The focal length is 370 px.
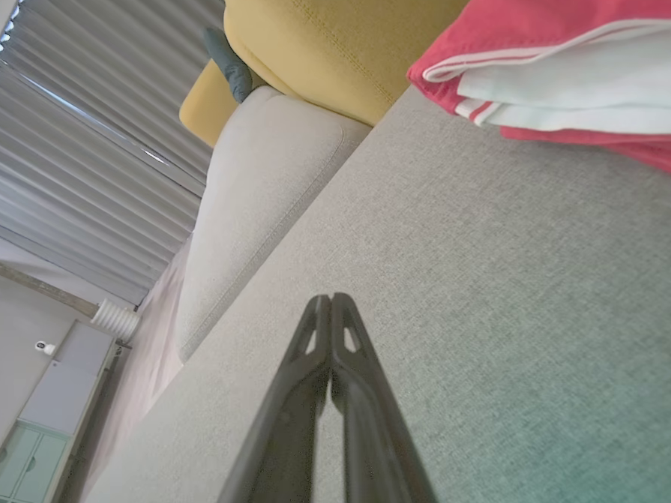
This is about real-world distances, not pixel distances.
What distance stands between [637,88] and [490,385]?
0.115 metres

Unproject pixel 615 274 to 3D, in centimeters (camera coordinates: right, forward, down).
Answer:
(9.9, 13.1, 0.8)

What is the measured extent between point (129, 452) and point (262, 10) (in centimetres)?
60.6

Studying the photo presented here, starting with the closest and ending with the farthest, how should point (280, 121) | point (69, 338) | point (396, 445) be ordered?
point (396, 445), point (280, 121), point (69, 338)

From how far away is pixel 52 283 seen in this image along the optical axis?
10.659 ft

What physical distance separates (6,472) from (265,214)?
2.274 m

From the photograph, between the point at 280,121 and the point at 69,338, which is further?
the point at 69,338

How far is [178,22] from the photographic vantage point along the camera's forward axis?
3.081m

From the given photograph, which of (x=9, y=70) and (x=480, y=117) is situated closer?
(x=480, y=117)

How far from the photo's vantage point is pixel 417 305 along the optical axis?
0.619ft

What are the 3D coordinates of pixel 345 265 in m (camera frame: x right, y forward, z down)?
(0.007, 0.260, 0.010)

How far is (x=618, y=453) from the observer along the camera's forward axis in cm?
10.5

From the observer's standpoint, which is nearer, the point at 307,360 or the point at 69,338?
the point at 307,360

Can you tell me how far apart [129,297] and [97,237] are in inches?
29.13

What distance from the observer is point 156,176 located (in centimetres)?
348.8

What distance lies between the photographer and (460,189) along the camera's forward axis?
21.3cm

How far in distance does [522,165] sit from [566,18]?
0.210 feet

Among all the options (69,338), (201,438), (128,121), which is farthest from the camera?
(128,121)

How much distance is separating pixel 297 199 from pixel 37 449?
240.1 centimetres

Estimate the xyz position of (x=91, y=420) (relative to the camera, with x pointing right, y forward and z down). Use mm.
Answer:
(-1700, 2424, 1172)

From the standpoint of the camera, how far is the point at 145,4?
9.784 feet

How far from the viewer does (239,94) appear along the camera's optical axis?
224.0cm

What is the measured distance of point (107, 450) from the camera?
1960 mm
